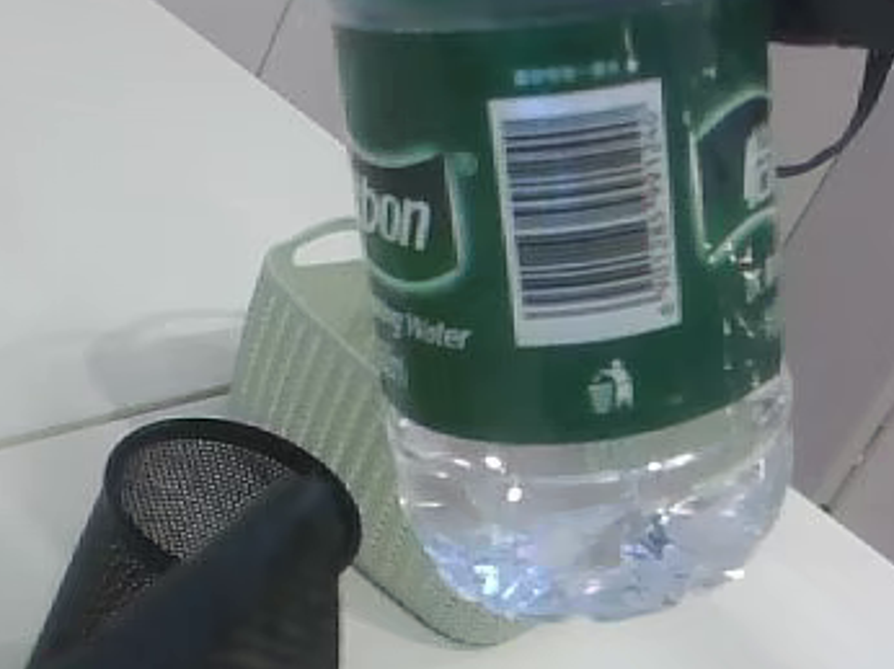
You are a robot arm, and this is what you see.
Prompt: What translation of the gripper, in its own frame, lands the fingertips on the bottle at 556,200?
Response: left by 0.4 inches, then up by 0.7 inches, then forward by 2.1 inches

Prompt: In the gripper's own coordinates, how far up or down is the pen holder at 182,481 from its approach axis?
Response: down by 6.0 inches

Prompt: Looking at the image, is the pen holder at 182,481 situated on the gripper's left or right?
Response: left

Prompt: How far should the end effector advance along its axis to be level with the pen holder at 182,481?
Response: approx. 10.1 inches

